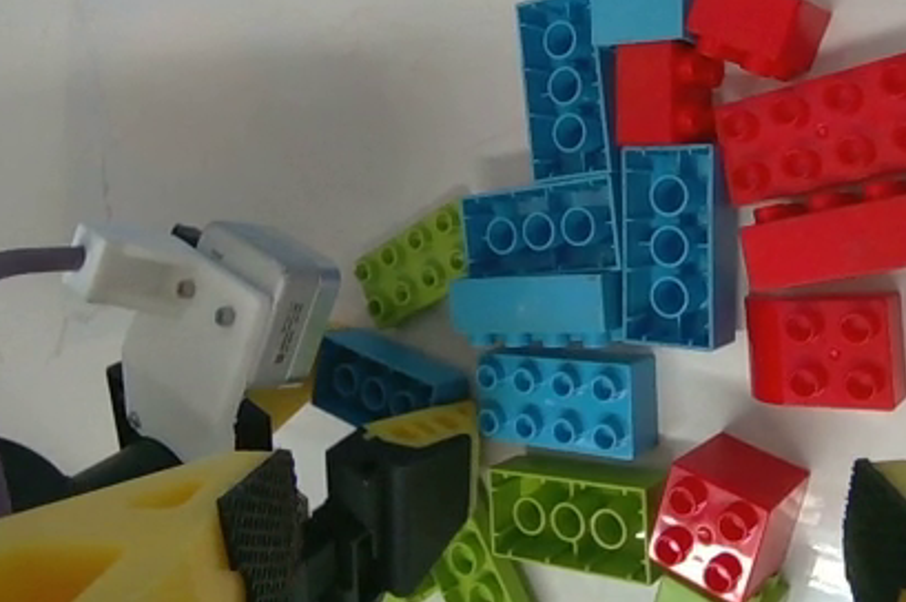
fingertips to the left of the red lego at pixel <867, 120>? (yes/no) yes
Which way, right or left, should the light blue lego at pixel <592, 406> be shifted to be centred horizontally in the image? left
Would a person carrying the red lego at pixel <867, 120> over to the green brick at pixel <561, 512> have to move it toward the right or the left side of the photo? left
